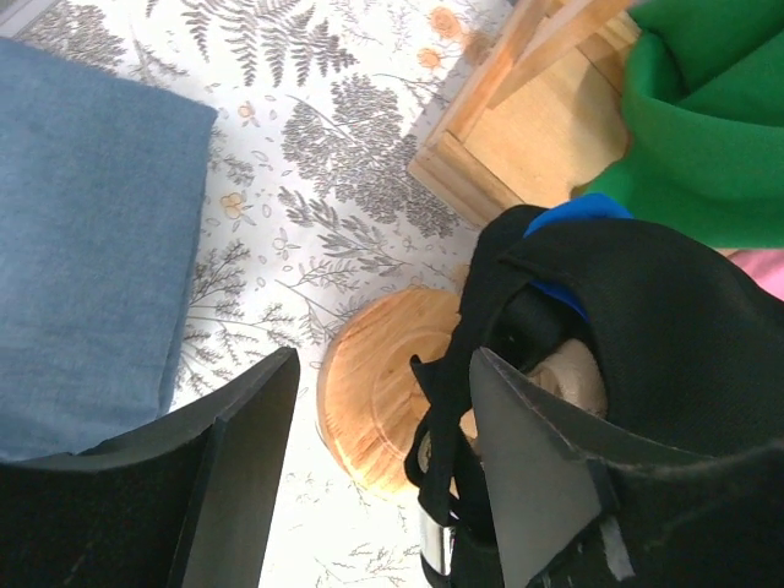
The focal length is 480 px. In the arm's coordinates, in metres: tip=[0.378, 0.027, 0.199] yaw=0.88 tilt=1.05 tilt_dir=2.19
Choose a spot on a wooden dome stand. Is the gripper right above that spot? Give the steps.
Wooden dome stand: at (369, 406)
Spot straight below the gripper: (270, 356)
Error right in the image ≈ 0.063 m
Error up in the image ≈ -0.034 m
Image right, in the arm's axes = (cos(yaw), sin(yaw)) = (cos(0.88), sin(0.88)) = (0.637, 0.771)
Image up, in the arm's axes = (-sin(yaw), cos(yaw)) = (-0.771, 0.637)
Move = error right × image right + error up × image up = 0.063 × (0.637, 0.771) + (-0.034) × (-0.771, 0.637) = (0.066, 0.027) m
New position = tip + move = (0.378, 0.027) + (0.066, 0.027) = (0.444, 0.054) m
Distance to move = √(0.066² + 0.027²) = 0.071 m
Lined up (within 0.02 m)? 0.071 ≥ 0.02, so no
